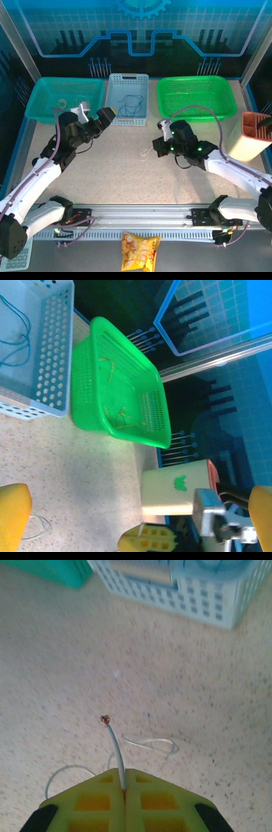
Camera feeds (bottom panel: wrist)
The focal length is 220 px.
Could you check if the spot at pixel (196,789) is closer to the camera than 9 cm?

No

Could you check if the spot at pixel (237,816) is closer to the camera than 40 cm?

Yes

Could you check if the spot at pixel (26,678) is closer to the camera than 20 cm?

No

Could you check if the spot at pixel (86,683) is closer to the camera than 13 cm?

No

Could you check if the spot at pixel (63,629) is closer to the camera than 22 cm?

No

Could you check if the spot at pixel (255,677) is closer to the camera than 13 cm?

No

